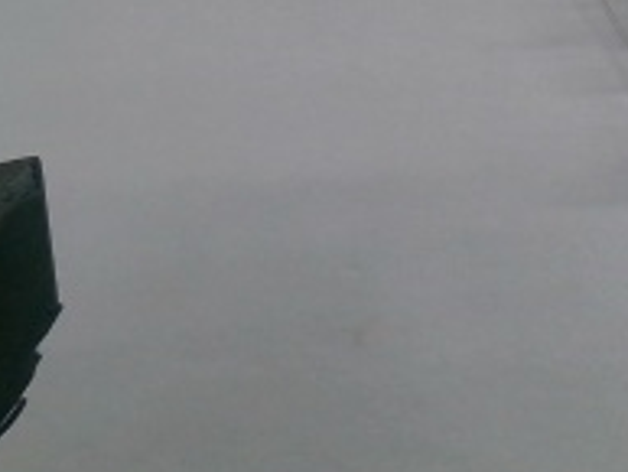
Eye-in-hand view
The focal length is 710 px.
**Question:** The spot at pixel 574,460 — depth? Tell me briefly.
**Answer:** Depth: 5.7 inches.

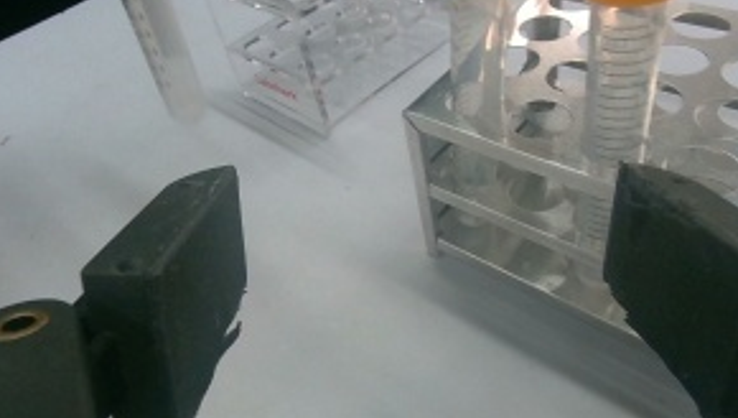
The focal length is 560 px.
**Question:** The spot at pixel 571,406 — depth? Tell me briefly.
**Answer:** Depth: 7.0 inches.

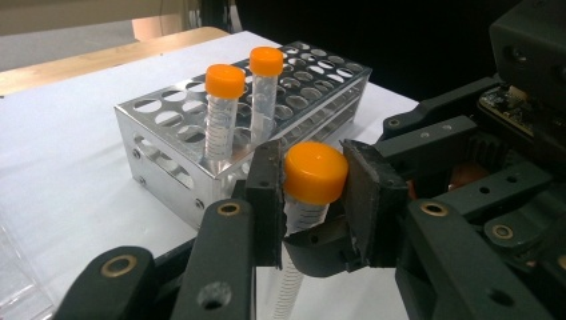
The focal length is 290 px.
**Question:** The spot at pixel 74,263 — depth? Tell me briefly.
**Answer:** Depth: 7.5 inches.

